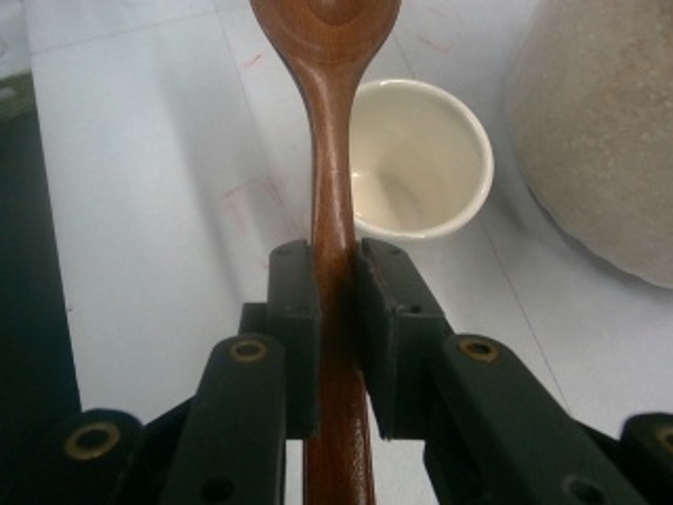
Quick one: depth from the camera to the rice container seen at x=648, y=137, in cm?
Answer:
15.3 cm
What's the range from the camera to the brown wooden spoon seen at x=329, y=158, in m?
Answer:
0.104 m
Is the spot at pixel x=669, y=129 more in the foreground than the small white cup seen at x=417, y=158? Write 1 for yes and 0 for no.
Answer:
1
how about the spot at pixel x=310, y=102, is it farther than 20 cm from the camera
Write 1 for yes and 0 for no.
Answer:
0
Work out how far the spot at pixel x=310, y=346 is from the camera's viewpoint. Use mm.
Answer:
74 mm
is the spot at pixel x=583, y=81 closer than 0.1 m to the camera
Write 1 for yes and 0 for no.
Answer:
0
